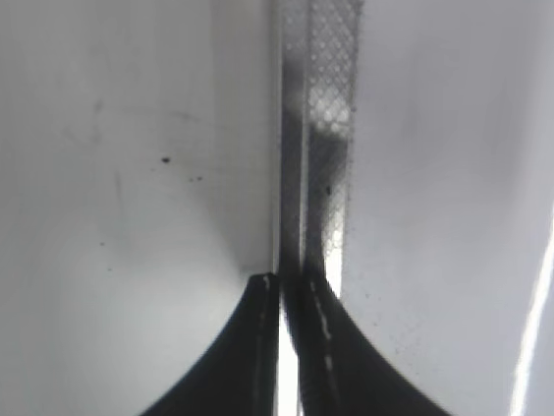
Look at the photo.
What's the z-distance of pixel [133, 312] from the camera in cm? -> Approximately 11.5 centimetres
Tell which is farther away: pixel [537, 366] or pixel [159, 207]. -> Pixel [537, 366]
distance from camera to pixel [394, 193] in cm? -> Approximately 11.1 centimetres
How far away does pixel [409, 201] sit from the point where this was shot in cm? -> Approximately 11.2 centimetres
